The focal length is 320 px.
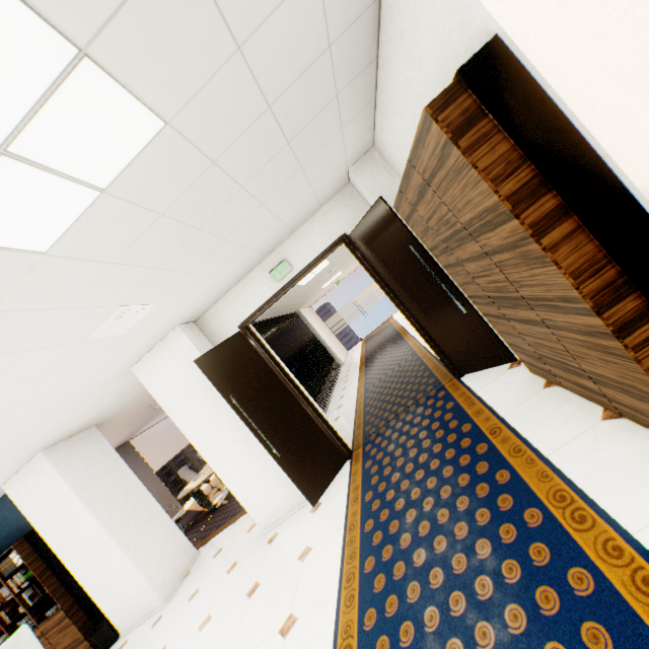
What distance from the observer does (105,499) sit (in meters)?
5.19

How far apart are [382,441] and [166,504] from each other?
374 inches

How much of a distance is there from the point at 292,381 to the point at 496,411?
8.85 ft

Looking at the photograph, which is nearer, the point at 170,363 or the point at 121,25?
the point at 121,25

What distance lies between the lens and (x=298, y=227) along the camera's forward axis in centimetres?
450

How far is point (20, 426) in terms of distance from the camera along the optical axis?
359cm

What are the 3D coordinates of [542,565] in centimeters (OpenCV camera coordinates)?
(114, 127, 171)

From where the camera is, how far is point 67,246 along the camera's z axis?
1871 millimetres

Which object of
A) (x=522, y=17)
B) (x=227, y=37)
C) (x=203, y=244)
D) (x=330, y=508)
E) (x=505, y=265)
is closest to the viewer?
(x=522, y=17)

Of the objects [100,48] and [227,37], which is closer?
[100,48]

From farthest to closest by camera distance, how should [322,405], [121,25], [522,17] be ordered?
1. [322,405]
2. [522,17]
3. [121,25]

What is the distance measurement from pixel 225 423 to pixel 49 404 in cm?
197

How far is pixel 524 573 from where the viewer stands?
173 cm

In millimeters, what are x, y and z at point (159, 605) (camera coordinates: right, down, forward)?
(-2484, 4241, 4891)

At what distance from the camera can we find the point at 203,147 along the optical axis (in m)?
1.96

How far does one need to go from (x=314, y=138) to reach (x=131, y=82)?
170 cm

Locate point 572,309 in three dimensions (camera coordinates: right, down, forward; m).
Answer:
(1.29, -0.08, 1.68)

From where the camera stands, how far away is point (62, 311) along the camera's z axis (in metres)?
2.36

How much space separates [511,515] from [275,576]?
8.65ft

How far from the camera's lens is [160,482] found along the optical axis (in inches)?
428

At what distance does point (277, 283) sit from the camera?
4.61 meters

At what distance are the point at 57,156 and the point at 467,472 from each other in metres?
3.32
